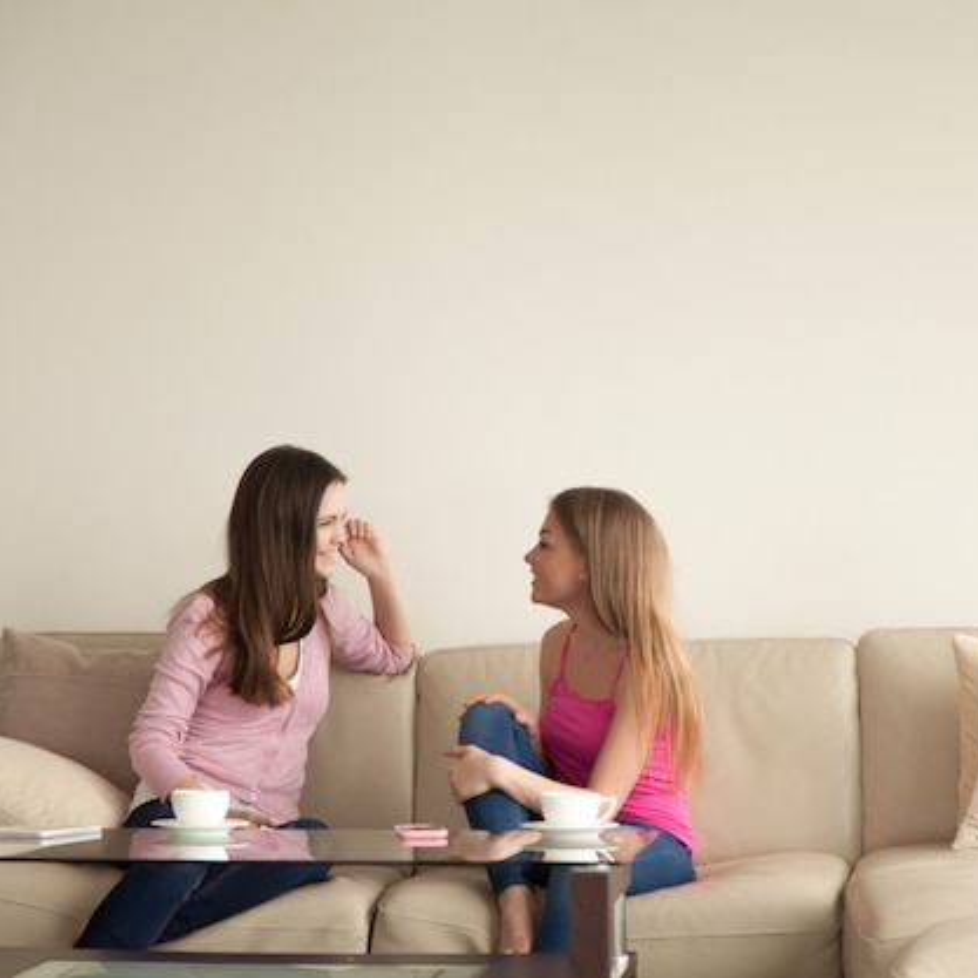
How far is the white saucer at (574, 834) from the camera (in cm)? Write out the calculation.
Endpoints: (524, 825), (613, 828)
Real size ≈ 12.1 cm
Size in the image = √((613 − 524)² + (828 − 825)²) = 89 px
Focal length ≈ 1890 px
Depth = focal length × real size ÷ size in the image = 1890 × 12.1 ÷ 89 = 257.0 cm
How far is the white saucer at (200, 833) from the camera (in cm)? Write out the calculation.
Endpoints: (154, 826), (249, 826)
Real size ≈ 13.3 cm
Size in the image = 249 − 154 = 95 px
Depth = focal length × real size ÷ size in the image = 1890 × 13.3 ÷ 95 = 264.6 cm
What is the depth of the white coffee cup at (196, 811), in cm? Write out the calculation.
Endpoints: (169, 801), (231, 801)
Real size ≈ 8.5 cm
Size in the image = 231 − 169 = 62 px
Depth = focal length × real size ÷ size in the image = 1890 × 8.5 ÷ 62 = 259.1 cm
